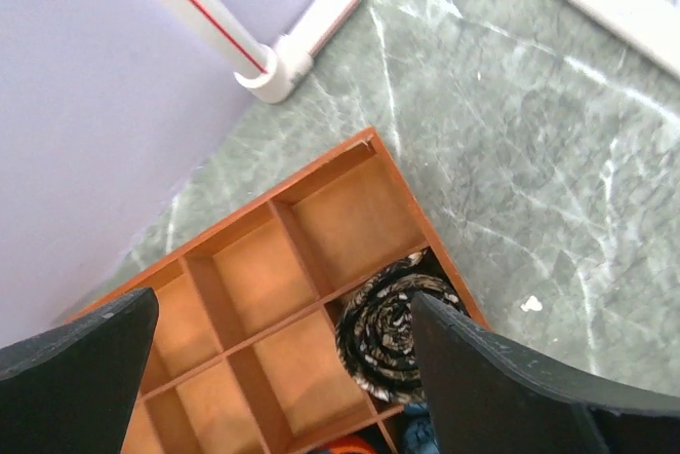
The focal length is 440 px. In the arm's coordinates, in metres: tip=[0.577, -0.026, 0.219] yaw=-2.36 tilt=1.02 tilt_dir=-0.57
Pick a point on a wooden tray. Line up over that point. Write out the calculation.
Wooden tray: at (251, 395)
Going straight down, the gripper lands at: (363, 296)
Offset right in the image ≈ -0.094 m
Offset up in the image ≈ -0.076 m
Image right, in the arm's axes = (cos(yaw), sin(yaw)) = (cos(-2.36), sin(-2.36)) = (-0.710, -0.704)
Image up, in the arm's axes = (-sin(yaw), cos(yaw)) = (0.704, -0.710)
Move = offset right * image right + offset up * image up = -0.094 * (-0.710, -0.704) + (-0.076) * (0.704, -0.710) = (0.013, 0.120) m
Target = tip + move = (0.577, -0.026) + (0.013, 0.120) = (0.590, 0.094) m
Length of the move = sqrt(0.013^2 + 0.120^2) = 0.121 m
Lined up to begin with (within 0.02 m)? 0.121 >= 0.02, so no
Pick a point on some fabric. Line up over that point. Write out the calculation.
Fabric: at (372, 334)
Going straight down, the gripper lands at: (363, 296)
Offset right in the image ≈ 0.002 m
Offset up in the image ≈ -0.023 m
Image right, in the arm's axes = (cos(yaw), sin(yaw)) = (cos(-2.36), sin(-2.36)) = (-0.710, -0.704)
Image up, in the arm's axes = (-sin(yaw), cos(yaw)) = (0.704, -0.710)
Move = offset right * image right + offset up * image up = 0.002 * (-0.710, -0.704) + (-0.023) * (0.704, -0.710) = (-0.018, 0.015) m
Target = tip + move = (0.577, -0.026) + (-0.018, 0.015) = (0.559, -0.011) m
Length of the move = sqrt((-0.018)^2 + 0.015^2) = 0.023 m
Lined up to begin with (within 0.02 m)? 0.023 >= 0.02, so no
